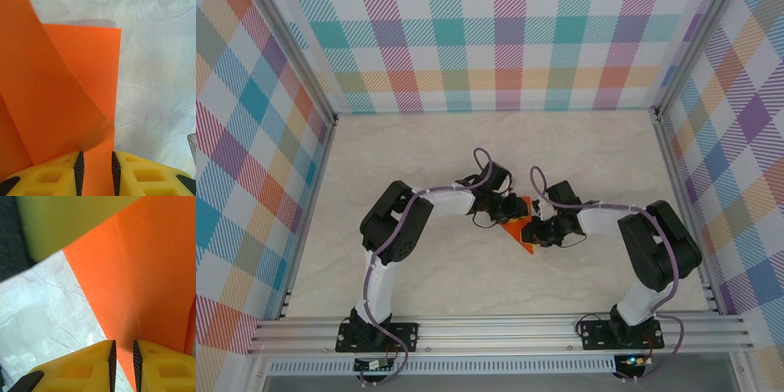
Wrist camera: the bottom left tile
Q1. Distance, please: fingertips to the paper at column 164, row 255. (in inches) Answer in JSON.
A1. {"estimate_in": 2.0}

